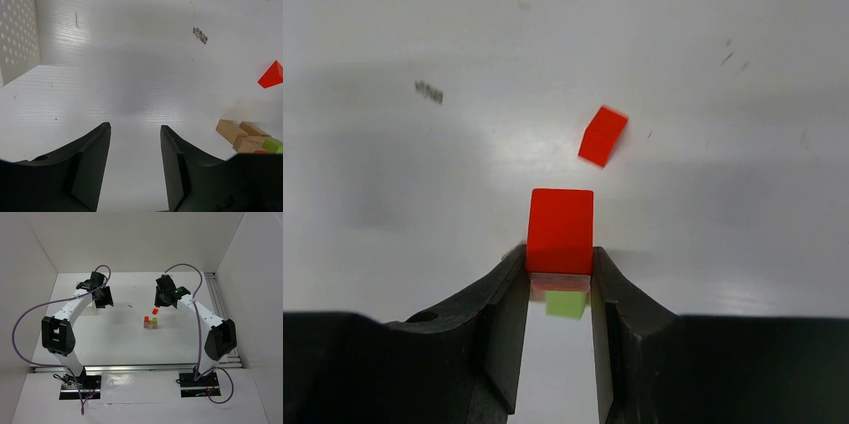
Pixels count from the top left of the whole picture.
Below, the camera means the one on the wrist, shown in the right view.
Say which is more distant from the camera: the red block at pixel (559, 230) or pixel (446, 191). It would be pixel (446, 191).
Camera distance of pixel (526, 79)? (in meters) About 0.300 m from the camera.
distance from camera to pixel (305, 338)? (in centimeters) Estimated at 3.2 cm.
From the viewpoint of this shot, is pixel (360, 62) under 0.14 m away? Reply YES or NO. NO.
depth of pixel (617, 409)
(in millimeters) The camera is 67 mm from pixel (617, 409).
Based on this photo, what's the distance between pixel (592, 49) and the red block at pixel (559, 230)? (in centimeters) About 20.7 cm, straight-line.
